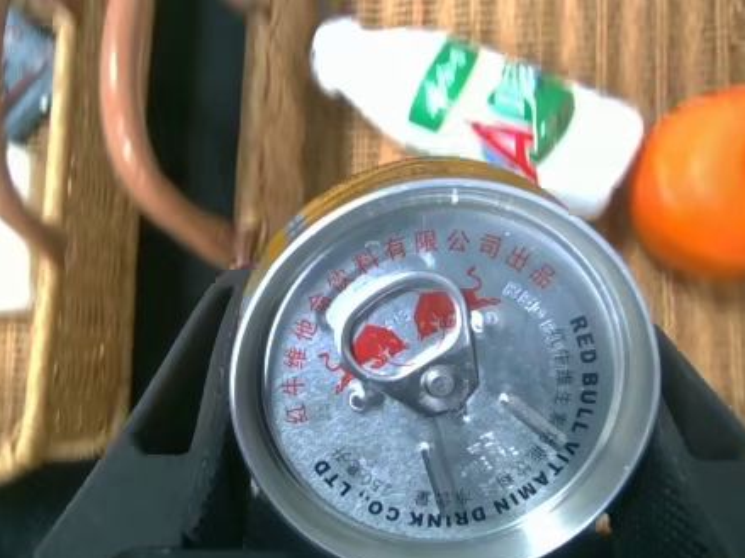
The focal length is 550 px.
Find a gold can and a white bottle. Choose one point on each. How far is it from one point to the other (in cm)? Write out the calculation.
Gold can: at (442, 375), depth ≈ 8.6 cm
White bottle: at (472, 114), depth ≈ 22.5 cm
Gap in the image plane ≈ 9.5 cm
Depth gap = 22.5 - 8.6 = 13.9 cm
Distance = sqrt(gap in the image plane^2 + depth gap^2) = sqrt(9.5^2 + 13.9^2) = 16.8 cm
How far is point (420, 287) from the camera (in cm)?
8.6
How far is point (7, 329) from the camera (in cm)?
29.4
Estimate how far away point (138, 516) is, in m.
0.07
